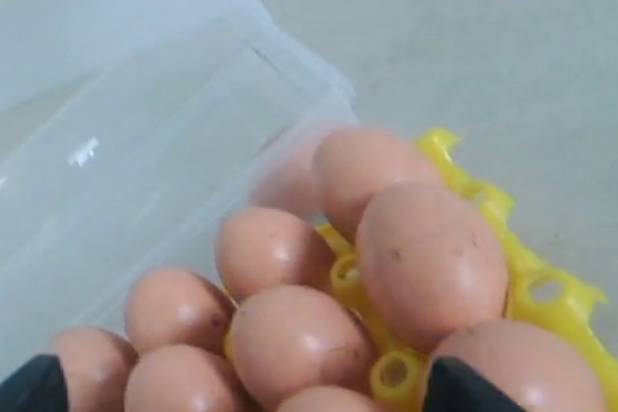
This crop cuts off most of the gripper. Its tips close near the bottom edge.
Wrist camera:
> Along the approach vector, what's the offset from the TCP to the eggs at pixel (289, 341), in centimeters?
Approx. 8.3 cm
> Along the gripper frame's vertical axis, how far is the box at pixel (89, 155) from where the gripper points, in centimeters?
6.5 cm down
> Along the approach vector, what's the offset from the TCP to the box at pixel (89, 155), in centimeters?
Approx. 42.4 cm
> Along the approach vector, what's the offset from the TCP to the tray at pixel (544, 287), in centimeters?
Approx. 7.4 cm
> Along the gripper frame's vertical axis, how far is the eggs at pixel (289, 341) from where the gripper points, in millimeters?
36 mm down
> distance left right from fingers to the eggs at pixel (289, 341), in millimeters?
13 mm right
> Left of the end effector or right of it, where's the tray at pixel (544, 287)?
Right
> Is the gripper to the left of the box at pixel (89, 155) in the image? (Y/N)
N
